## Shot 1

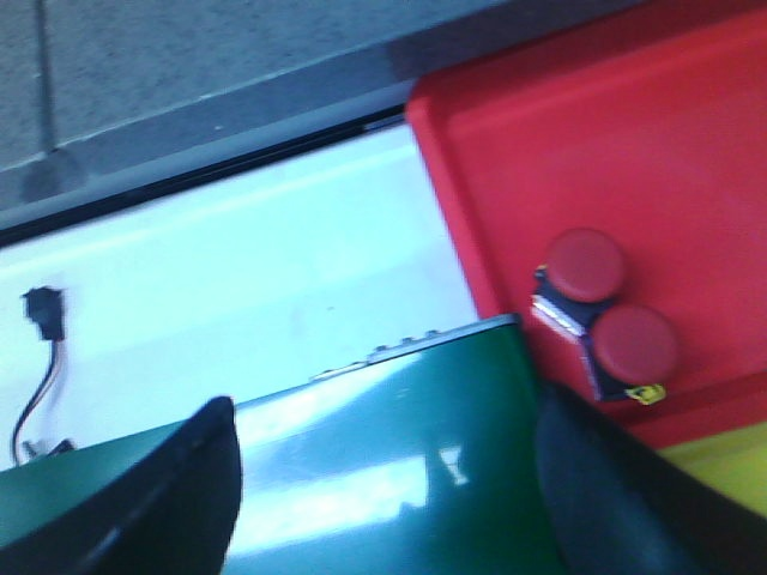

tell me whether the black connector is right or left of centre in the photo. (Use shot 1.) Left
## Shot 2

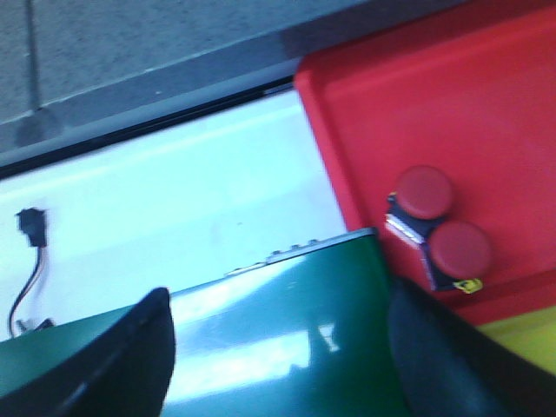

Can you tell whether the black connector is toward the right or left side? Left
